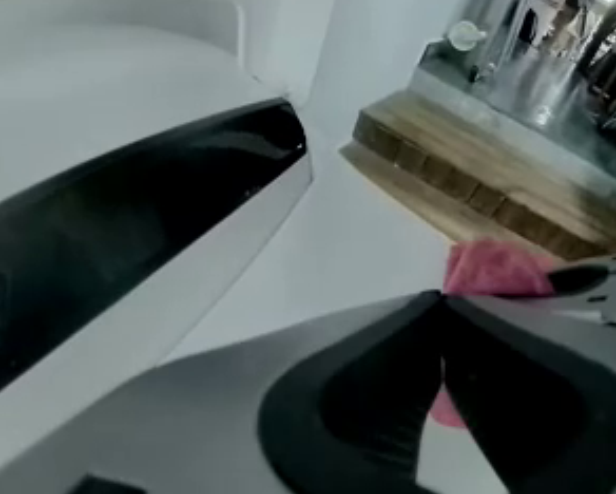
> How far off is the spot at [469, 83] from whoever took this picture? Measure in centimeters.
About 102.0 centimeters.
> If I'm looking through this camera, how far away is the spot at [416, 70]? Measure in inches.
About 39.6 inches.
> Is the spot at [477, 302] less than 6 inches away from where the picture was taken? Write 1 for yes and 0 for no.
1
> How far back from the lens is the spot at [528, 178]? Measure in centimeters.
About 82.4 centimeters.
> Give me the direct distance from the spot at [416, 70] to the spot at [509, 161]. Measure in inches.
About 19.5 inches.
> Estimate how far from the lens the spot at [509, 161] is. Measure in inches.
About 34.1 inches.
